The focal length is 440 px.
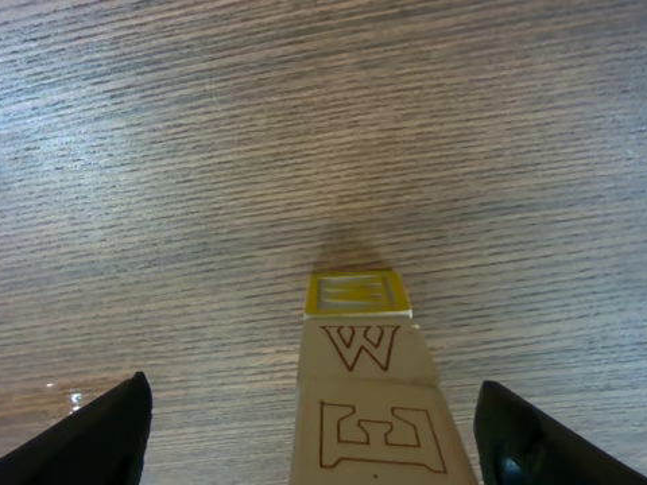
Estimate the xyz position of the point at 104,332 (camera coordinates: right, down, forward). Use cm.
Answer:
(-8.0, 3.3, 15.7)

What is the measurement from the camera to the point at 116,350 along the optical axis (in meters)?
0.159

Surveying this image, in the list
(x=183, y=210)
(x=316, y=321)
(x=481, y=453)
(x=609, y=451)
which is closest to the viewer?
(x=481, y=453)

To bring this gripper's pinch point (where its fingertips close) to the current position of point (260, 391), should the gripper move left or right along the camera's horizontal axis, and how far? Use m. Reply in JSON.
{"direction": "left", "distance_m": 0.021}

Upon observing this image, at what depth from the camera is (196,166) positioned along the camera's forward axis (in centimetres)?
13.7

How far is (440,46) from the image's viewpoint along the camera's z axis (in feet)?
0.412

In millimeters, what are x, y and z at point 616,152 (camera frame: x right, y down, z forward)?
(89, -27, 134)

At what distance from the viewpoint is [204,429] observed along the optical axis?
0.556 feet

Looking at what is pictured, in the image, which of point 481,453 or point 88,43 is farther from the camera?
point 88,43

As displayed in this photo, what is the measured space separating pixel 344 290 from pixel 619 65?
0.337ft

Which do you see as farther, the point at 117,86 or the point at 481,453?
the point at 117,86

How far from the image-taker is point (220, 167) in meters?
0.137

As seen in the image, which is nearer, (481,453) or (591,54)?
(481,453)

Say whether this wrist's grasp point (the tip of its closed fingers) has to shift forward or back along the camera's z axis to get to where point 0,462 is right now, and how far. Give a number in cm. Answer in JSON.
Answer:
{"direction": "back", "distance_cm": 3.5}

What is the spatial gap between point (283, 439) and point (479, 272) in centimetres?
9.8

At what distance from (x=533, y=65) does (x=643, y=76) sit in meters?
0.032

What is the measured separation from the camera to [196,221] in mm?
143

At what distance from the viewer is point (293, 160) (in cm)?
13.6

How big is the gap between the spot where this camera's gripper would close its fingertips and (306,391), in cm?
0.6

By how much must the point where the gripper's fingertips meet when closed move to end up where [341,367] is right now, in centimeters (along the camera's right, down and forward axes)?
(0.7, -0.7, 0.2)

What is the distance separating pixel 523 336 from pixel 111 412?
0.436ft

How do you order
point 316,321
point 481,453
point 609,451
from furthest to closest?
point 609,451, point 316,321, point 481,453

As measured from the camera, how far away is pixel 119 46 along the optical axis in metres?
0.127

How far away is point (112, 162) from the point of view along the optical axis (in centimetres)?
13.8

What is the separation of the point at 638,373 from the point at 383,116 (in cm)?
13.0

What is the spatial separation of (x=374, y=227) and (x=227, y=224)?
1.89 inches

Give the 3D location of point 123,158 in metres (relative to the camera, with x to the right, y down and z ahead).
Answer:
(-0.064, -0.027, 0.137)
